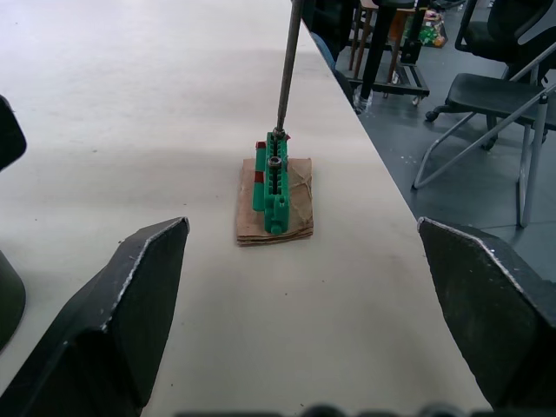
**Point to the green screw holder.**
x=270, y=187

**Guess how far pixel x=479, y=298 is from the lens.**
about 72 millimetres

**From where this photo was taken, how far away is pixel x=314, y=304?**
about 103 millimetres

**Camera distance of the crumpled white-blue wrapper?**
I don't see a crumpled white-blue wrapper.

